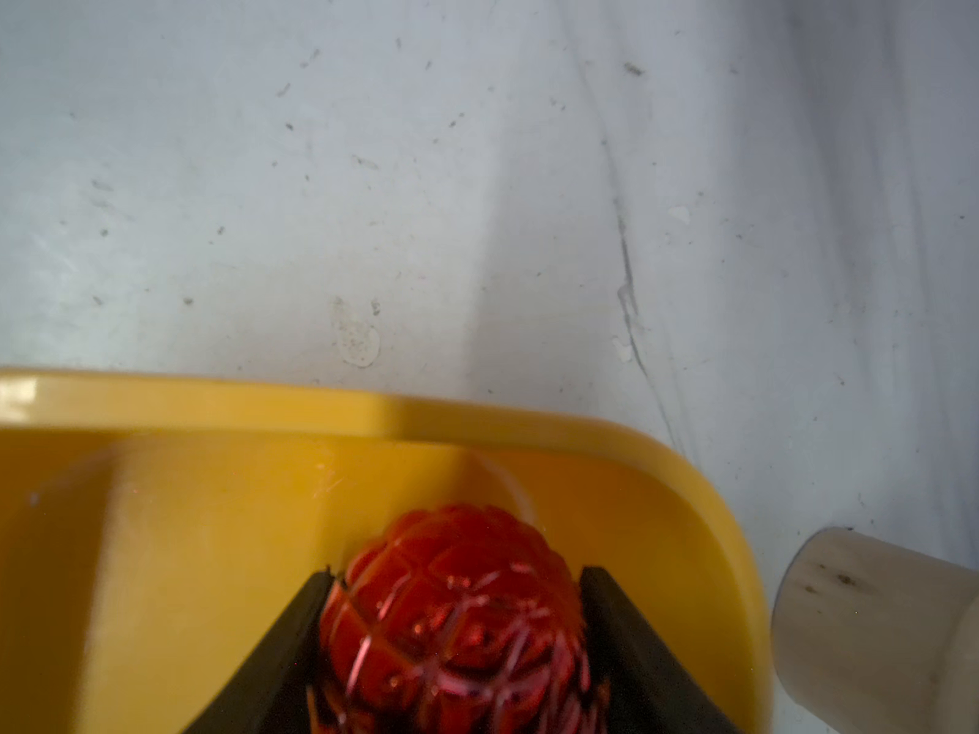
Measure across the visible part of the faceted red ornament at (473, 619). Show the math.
True span ~ 4.5 cm
Edge pixels: (321, 619), (582, 619)
Apparent span = 582 - 321 = 261 px
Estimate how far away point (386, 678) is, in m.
0.063
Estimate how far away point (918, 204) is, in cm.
21.5
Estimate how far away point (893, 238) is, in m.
0.207
